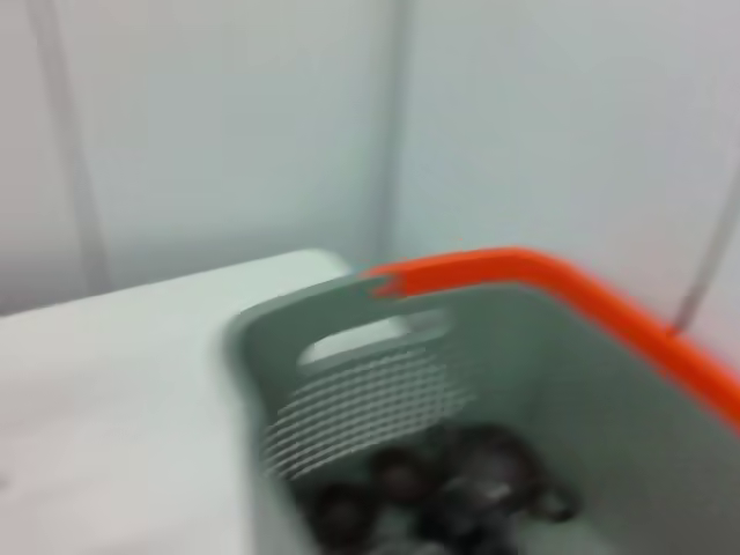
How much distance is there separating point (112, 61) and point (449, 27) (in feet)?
0.943

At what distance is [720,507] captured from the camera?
41.1cm

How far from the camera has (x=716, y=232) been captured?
40.5cm

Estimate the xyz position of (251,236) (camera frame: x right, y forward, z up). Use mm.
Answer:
(-138, 768, 49)

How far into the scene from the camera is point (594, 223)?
0.490 metres

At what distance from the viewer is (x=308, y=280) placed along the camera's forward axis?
0.726 metres

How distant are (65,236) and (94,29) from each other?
0.201 meters

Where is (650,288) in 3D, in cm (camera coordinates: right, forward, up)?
(17.5, 45.3, -0.5)

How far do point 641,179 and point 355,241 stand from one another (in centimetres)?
43.6

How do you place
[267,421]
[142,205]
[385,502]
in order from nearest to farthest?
[267,421]
[385,502]
[142,205]

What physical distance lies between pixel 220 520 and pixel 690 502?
1.015ft

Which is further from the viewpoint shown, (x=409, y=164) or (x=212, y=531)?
(x=409, y=164)

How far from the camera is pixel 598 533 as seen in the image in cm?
50.8

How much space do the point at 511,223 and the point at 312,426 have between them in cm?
23.7

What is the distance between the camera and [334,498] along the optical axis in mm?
496

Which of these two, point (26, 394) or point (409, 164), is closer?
point (26, 394)

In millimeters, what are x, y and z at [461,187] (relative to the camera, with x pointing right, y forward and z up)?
(77, 639, 85)

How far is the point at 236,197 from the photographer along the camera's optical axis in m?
0.731

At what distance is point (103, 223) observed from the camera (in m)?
0.682

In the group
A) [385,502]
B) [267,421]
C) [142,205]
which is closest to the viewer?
[267,421]

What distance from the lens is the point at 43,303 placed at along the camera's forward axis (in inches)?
27.50

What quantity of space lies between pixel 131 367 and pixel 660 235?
431mm

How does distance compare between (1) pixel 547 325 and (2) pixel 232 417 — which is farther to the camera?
(2) pixel 232 417
